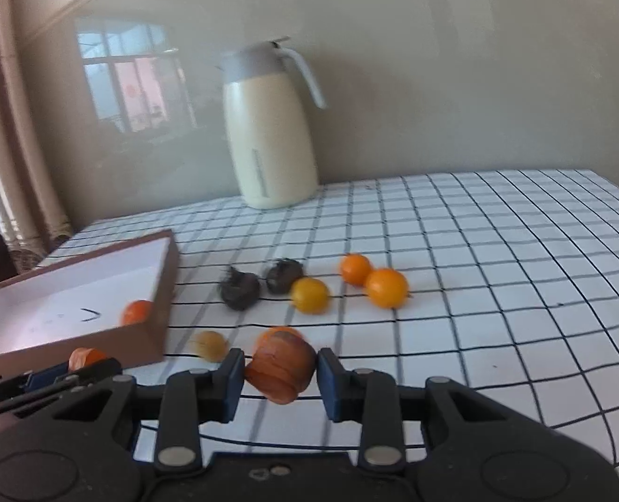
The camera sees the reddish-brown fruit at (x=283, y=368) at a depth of 125 millimeters.
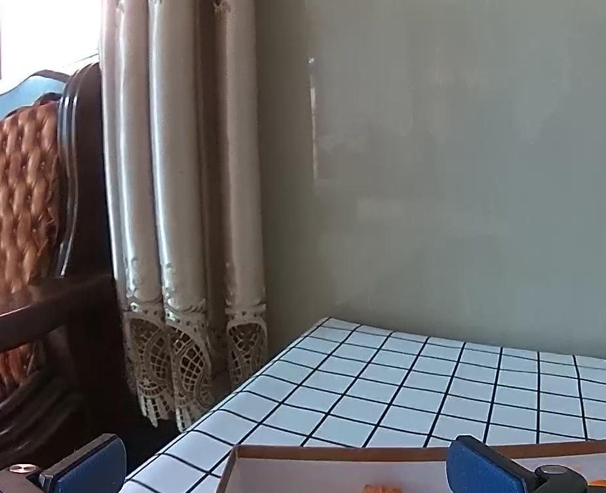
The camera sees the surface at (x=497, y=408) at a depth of 412 millimeters.
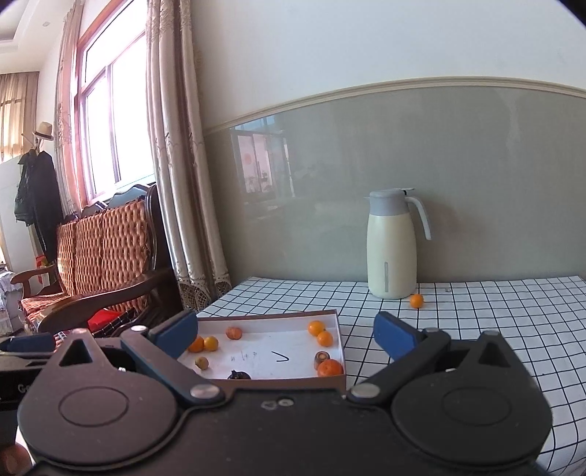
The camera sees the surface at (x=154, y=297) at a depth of 953 millimeters.
